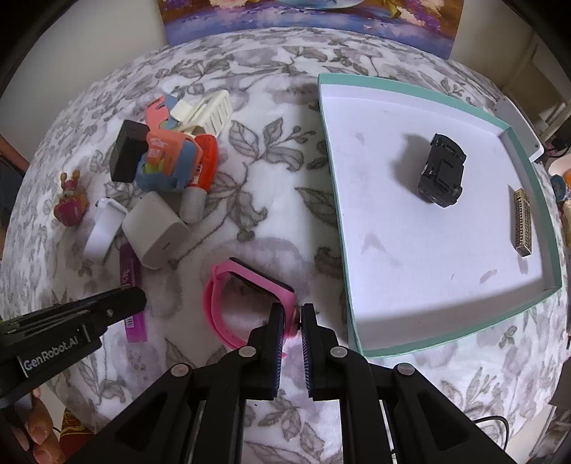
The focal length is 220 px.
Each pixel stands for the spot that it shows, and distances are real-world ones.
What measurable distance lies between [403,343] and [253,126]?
215 millimetres

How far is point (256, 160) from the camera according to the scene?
16.6cm

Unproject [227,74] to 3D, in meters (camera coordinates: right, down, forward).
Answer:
(-0.077, -0.223, 0.201)

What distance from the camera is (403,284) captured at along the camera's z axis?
137mm

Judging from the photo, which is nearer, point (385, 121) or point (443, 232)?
point (443, 232)

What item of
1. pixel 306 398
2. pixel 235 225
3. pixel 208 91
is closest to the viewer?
pixel 306 398

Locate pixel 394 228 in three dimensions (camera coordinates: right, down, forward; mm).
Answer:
(76, -17, 146)

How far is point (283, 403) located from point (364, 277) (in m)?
0.103

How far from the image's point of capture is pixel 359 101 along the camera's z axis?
0.178 metres

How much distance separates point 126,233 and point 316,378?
5.92 inches

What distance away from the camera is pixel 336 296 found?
140 mm

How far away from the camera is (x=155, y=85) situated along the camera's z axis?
0.703 feet

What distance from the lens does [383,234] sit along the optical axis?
145 millimetres

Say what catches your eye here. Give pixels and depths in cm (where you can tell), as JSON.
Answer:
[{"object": "painting", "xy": [310, 21]}, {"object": "teal-rimmed white tray", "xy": [331, 150]}, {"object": "black toy car", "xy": [443, 171], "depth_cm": 12.7}, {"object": "pink watch", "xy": [246, 281], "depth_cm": 12.9}, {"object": "metal bar", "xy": [523, 222]}]

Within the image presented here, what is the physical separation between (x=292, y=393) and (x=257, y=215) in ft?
0.414

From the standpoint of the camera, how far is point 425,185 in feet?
0.429

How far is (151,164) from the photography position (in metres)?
0.140
